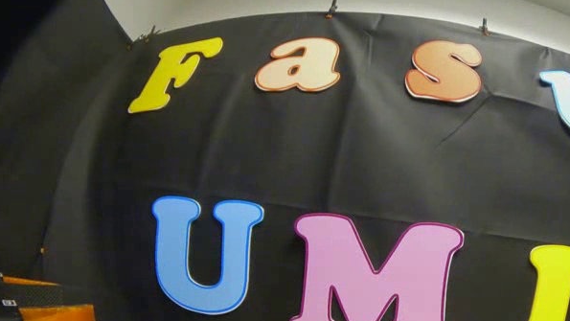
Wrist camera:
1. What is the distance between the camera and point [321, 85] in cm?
Approx. 84.0 cm.
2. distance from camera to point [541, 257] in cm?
Approx. 46.1 cm.
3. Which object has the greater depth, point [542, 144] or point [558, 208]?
Point [542, 144].
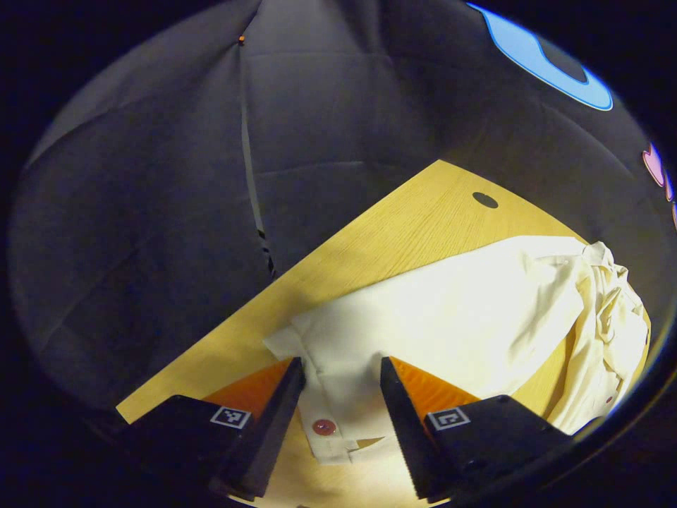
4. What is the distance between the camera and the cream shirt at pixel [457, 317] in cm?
Approx. 17.2 cm.
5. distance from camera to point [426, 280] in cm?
Approx. 19.8 cm.
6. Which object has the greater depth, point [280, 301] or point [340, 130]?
Point [340, 130].
